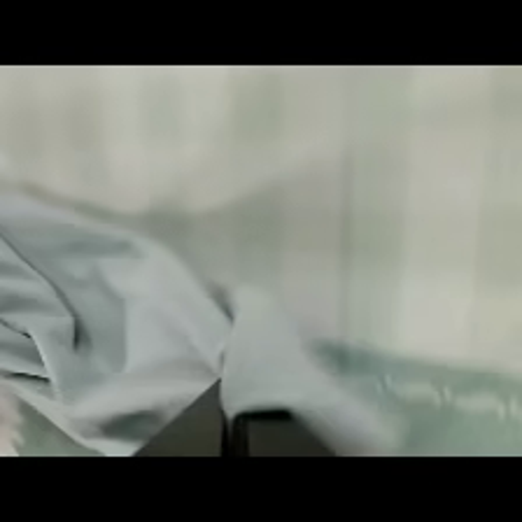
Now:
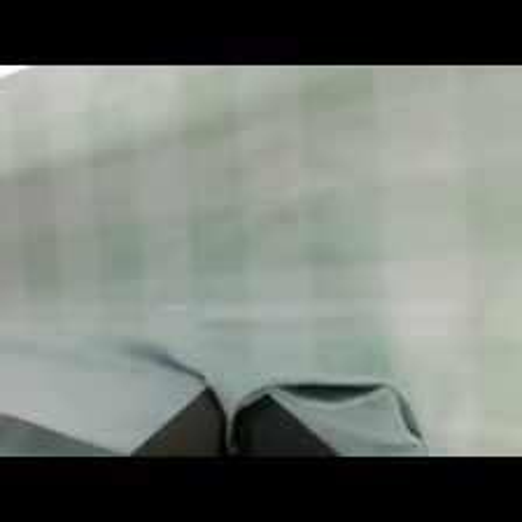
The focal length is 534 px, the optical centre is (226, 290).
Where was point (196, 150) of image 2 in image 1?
out of view
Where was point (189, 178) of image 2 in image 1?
out of view
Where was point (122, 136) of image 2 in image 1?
out of view
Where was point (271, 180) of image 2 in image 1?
out of view
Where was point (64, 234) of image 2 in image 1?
out of view
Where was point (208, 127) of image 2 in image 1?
out of view
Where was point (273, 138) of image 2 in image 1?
out of view
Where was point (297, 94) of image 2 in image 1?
out of view
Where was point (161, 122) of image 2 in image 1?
out of view
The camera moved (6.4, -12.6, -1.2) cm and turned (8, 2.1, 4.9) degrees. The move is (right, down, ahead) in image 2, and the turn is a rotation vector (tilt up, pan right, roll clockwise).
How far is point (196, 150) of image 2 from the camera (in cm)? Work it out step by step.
Same point in image 1: out of view, so can't triangulate
Depth by eye: about 32.4 cm
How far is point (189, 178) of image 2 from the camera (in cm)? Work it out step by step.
Same point in image 1: out of view, so can't triangulate
Depth by eye: about 32.8 cm
